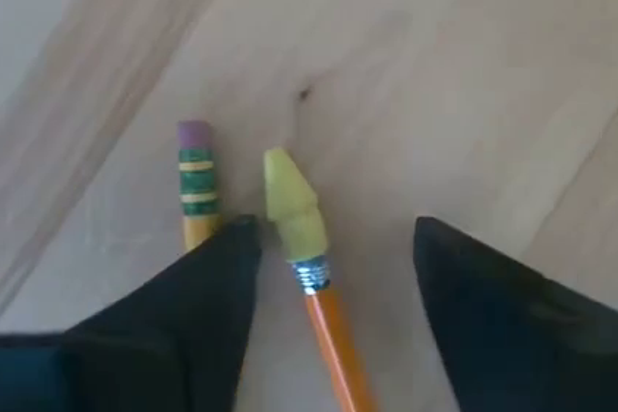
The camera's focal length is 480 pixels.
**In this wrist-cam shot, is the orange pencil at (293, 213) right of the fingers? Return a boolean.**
false

